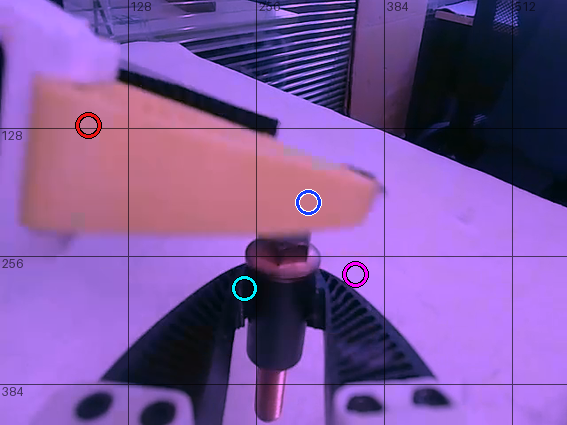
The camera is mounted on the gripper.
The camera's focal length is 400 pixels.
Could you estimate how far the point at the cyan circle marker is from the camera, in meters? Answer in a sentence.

The z-distance from the camera to the point at the cyan circle marker is 0.124 metres.

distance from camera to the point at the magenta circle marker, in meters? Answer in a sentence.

In this image, the depth of the point at the magenta circle marker is roughly 0.296 metres.

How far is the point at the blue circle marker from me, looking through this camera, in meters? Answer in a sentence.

The point at the blue circle marker appears at a camera distance of 0.094 metres.

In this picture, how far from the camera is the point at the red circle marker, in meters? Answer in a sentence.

In camera coordinates, the point at the red circle marker has a depth of 0.066 metres.

